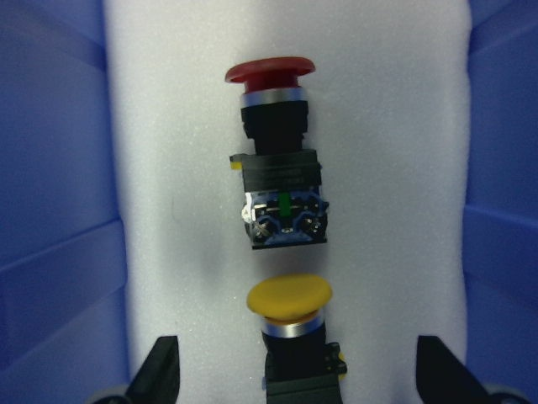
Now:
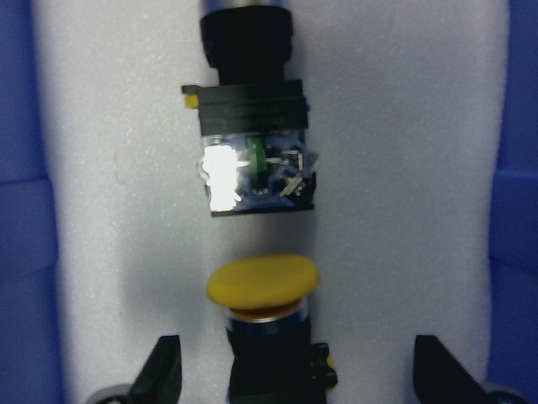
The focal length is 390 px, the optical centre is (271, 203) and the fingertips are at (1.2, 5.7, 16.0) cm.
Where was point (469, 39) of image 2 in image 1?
[440, 107]
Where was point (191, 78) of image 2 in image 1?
[231, 142]
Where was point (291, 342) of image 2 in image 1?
[311, 342]
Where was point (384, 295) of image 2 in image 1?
[382, 304]
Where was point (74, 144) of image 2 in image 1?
[141, 192]
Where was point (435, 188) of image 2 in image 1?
[419, 219]
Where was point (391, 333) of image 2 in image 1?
[388, 334]
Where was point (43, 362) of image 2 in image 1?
[116, 361]
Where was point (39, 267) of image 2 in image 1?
[112, 290]
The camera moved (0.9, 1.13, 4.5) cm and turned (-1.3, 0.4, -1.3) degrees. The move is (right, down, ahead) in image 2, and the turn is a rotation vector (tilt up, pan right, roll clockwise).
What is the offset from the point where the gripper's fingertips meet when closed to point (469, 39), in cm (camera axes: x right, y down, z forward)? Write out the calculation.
Same point in image 1: (440, 107)
Lens distortion: small
Without the rotation = (440, 107) rotated by (1.3, -0.4, 1.3) degrees = (440, 102)
Shift in y = 102 - 39 = 63 px
Pixels from centre = 102 - 203 = -101 px
Depth = (focal length × move down - pixels from centre × move ahead) / shift = (390 × 1.13 - (-101) × 4.5) / 63 = (440.7 - (-454.5)) / 63 = 895.2 / 63 = 14.2 cm
Right of the camera = (x - centre x) × depth / focal length = (469 - 271) × 14.2 / 390 = 7.2 cm
Down from the camera = (y - centre y) × depth / focal length = (39 - 203) × 14.2 / 390 = -6.0 cm
From the fingertips = (right, down, depth) - fingertips = (7.2, -6.0, 14.2) - (1.2, 5.7, 16.0) = (6.0, -11.7, -1.8) cm
Between the fingers? no
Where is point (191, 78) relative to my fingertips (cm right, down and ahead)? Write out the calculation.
Same point in image 1: (231, 142)
Lens distortion: small
Without the rotation = (231, 142) rotated by (1.3, -0.4, 1.3) degrees = (230, 132)
Shift in y = 132 - 78 = 54 px
Pixels from centre = 132 - 203 = -71 px
Depth = (focal length × move down - pixels from centre × move ahead) / shift = (390 × 1.13 - (-71) × 4.5) / 54 = (440.7 - (-319.5)) / 54 = 760.2 / 54 = 14.1 cm
Right of the camera = (x - centre x) × depth / focal length = (191 - 271) × 14.1 / 390 = -2.9 cm
Down from the camera = (y - centre y) × depth / focal length = (78 - 203) × 14.1 / 390 = -4.5 cm
From the fingertips = (right, down, depth) - fingertips = (-2.9, -4.5, 14.1) - (1.2, 5.7, 16.0) = (-4.1, -10.2, -1.9) cm
Between the fingers? no
